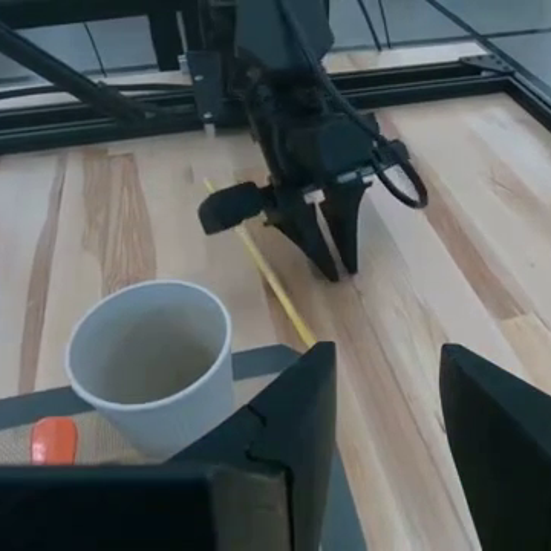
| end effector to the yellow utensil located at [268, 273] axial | 0.32m |
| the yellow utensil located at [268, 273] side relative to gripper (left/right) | Left |
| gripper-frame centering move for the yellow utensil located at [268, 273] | Left by 0.08m; down by 0.09m |
